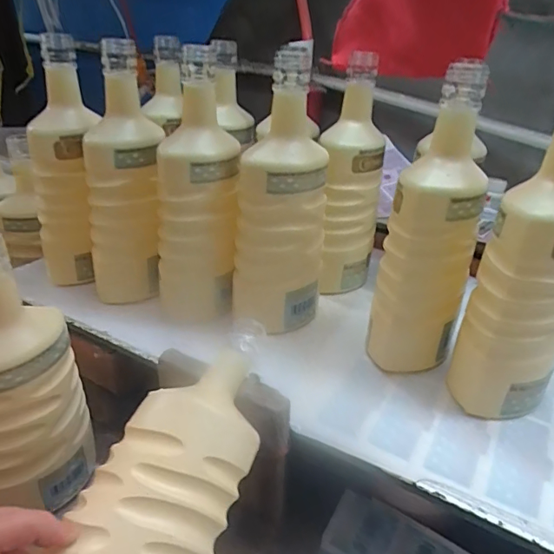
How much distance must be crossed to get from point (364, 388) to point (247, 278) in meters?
0.147

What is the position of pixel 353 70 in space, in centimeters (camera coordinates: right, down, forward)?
(7.6, -20.3, 47.9)

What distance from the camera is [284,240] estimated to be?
43.6cm

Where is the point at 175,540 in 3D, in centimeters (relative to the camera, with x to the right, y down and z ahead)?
(-5.9, 15.4, 28.5)

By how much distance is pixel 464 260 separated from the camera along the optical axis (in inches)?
16.05

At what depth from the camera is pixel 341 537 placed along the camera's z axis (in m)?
0.422

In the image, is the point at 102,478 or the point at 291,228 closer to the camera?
the point at 102,478

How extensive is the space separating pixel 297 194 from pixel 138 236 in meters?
0.164

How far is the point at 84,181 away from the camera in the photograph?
0.463 meters

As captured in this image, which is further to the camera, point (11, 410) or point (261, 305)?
point (261, 305)

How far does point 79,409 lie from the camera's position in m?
0.433

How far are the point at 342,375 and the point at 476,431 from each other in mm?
116

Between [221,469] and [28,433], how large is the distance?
0.568 feet

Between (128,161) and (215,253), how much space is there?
115 mm

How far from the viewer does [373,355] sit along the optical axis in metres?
0.441

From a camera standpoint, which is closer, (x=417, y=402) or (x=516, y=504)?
(x=516, y=504)

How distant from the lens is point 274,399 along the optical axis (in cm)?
36.4

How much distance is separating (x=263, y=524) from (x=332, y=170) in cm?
32.9

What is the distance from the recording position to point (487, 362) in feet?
1.228

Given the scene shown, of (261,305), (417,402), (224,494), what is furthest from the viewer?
(261,305)

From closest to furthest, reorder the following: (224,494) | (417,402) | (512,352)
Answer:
(224,494) < (512,352) < (417,402)

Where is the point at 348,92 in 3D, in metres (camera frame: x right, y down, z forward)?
(0.073, -0.189, 0.498)

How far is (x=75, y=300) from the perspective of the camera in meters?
0.523
